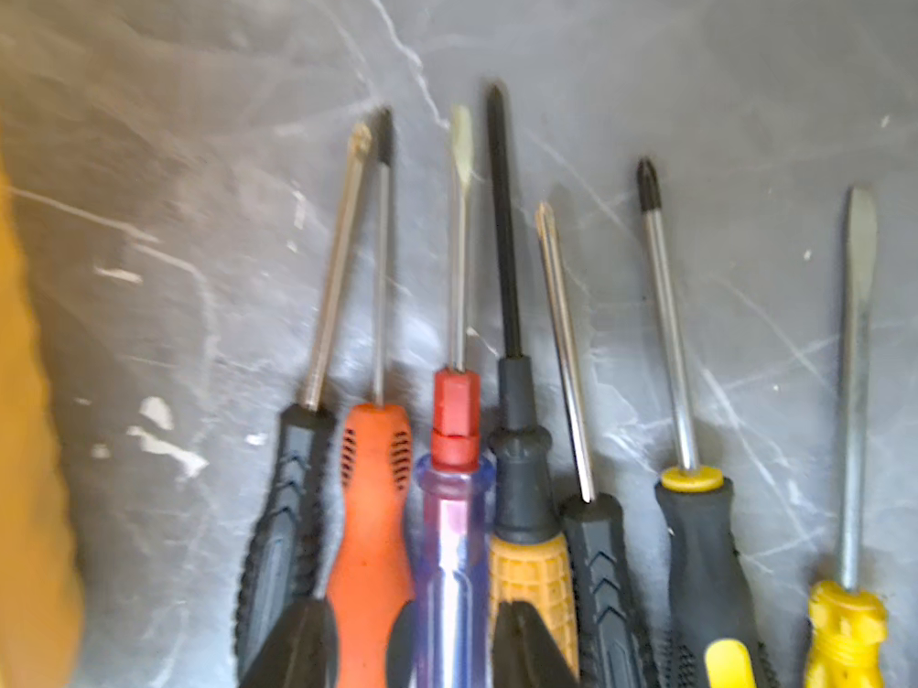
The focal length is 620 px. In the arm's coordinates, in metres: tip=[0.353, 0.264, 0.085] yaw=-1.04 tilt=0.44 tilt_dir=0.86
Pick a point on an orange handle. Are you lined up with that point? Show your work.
Orange handle: at (371, 589)
Spot straight below the gripper: (428, 485)
Error right in the image ≈ -0.014 m
Error up in the image ≈ -0.024 m
Image right, in the arm's axes = (cos(yaw), sin(yaw)) = (cos(-1.04), sin(-1.04)) = (0.506, -0.862)
Image up, in the arm's axes = (-sin(yaw), cos(yaw)) = (0.862, 0.506)
Move = error right × image right + error up × image up = -0.014 × (0.506, -0.862) + (-0.024) × (0.862, 0.506) = (-0.028, 0.000) m
Target = tip + move = (0.353, 0.264) + (-0.028, 0.000) = (0.325, 0.264) m
Length of the move = √((-0.028)² + 0.000²) = 0.028 m
Lined up (within 0.02 m)? 0.028 ≥ 0.02, so no
